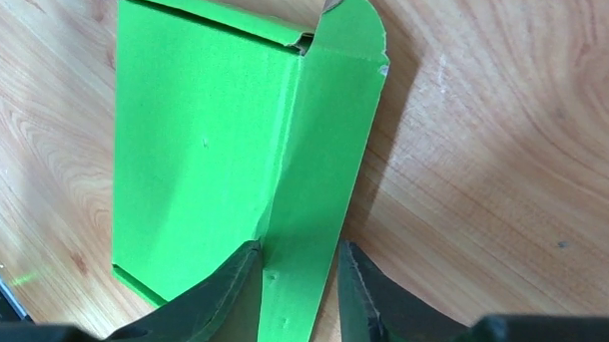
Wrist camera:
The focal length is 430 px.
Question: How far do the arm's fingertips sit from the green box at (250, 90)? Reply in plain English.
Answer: The straight-line distance between the gripper tips and the green box at (250, 90) is 5.6 cm.

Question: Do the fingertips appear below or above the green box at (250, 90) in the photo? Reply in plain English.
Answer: In the photo, the fingertips are below the green box at (250, 90).

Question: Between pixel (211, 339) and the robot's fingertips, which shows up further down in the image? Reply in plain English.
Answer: Pixel (211, 339) is further down in the image.

